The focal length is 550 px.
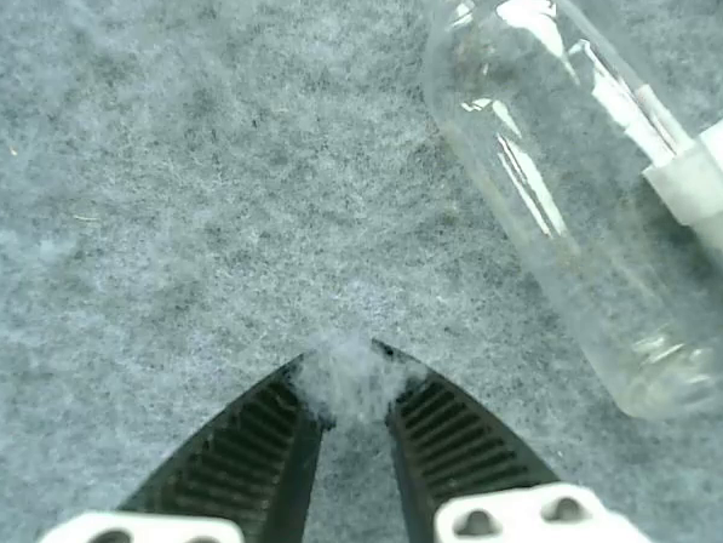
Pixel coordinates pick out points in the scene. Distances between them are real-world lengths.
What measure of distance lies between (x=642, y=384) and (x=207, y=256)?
0.113 m

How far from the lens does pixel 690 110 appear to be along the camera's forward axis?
0.462 ft

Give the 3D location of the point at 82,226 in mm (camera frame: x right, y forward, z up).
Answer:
(-72, 142, 12)

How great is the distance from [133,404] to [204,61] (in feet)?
0.295

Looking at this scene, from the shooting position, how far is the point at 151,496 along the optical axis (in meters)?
0.082

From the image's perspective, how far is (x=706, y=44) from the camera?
142 mm

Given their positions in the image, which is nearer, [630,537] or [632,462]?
[630,537]

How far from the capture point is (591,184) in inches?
5.48

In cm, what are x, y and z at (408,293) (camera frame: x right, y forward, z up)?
(1.2, 13.8, -0.6)

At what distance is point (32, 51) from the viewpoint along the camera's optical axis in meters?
0.147

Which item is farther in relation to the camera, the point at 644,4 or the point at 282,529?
the point at 644,4

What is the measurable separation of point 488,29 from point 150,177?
0.096 meters

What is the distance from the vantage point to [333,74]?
14.4 cm

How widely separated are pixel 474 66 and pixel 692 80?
0.056 meters

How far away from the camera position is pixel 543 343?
0.446ft

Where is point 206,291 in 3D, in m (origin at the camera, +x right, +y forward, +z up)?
(-0.039, 0.140, -0.005)

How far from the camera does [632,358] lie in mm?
135

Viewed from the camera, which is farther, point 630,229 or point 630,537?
point 630,229

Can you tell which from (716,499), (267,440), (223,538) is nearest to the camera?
(223,538)

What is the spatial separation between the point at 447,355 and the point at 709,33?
0.109 m

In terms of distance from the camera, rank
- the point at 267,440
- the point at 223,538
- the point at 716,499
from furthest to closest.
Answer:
the point at 716,499
the point at 267,440
the point at 223,538

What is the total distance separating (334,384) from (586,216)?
7.6 cm

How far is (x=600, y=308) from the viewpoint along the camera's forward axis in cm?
13.6
